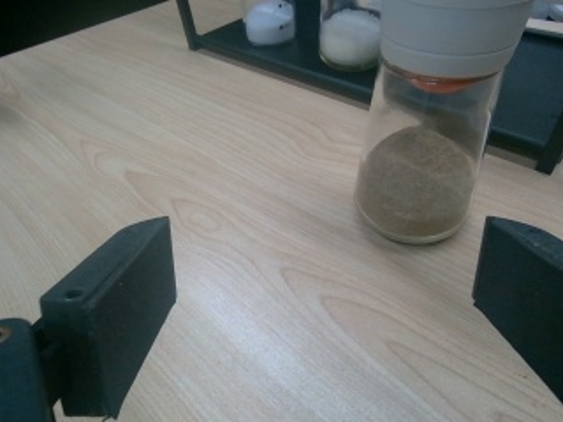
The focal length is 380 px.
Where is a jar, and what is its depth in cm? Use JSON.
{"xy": [263, 29], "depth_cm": 41.0}
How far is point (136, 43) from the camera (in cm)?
51.1
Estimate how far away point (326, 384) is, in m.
0.19
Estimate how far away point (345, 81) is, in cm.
35.3
